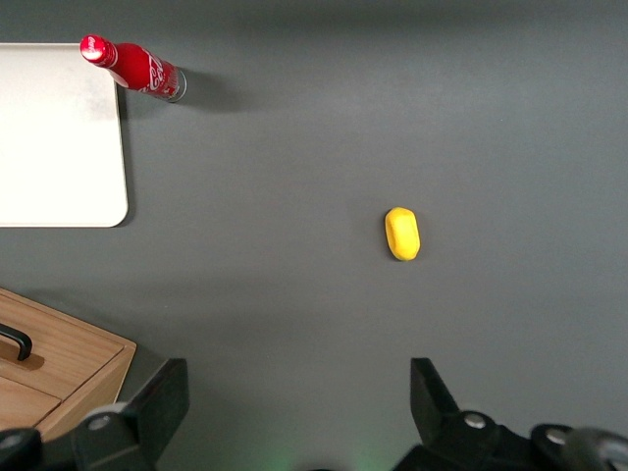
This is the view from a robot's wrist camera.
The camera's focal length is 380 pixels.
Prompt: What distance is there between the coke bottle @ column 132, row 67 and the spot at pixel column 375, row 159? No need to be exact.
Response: ~34 cm

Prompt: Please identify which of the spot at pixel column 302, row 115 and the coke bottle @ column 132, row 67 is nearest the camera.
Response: It's the coke bottle @ column 132, row 67.

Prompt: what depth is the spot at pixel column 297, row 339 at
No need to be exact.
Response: Roughly 63 cm.

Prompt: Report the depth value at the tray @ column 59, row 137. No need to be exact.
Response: Roughly 57 cm from the viewpoint.

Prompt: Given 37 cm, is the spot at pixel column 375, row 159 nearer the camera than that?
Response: nope

